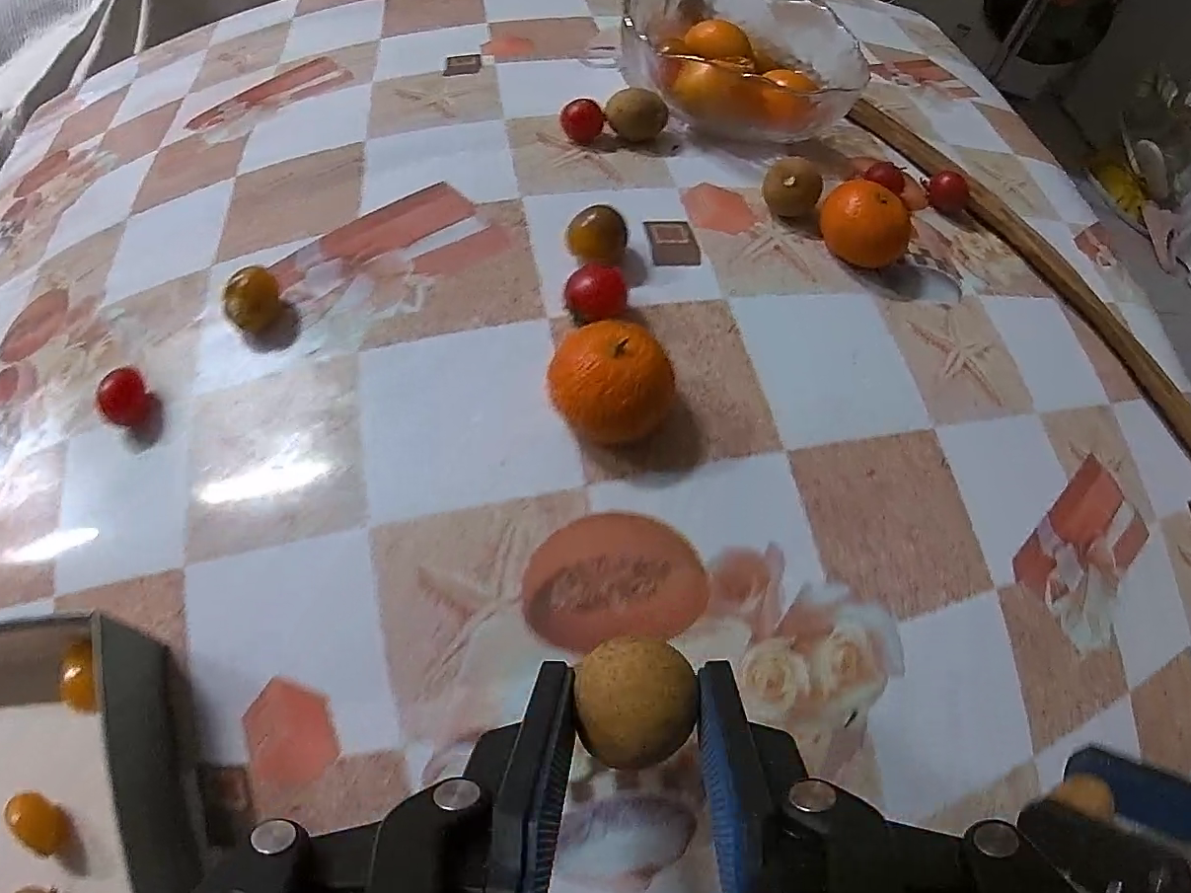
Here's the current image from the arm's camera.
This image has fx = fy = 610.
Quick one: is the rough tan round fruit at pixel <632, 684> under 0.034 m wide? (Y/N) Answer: Y
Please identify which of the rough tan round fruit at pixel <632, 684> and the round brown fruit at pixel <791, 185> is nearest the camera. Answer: The rough tan round fruit is nearer.
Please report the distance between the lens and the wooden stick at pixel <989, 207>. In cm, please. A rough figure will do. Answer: I'd say 25 cm.
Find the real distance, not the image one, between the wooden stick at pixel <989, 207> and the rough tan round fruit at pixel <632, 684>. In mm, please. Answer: Around 309 mm.
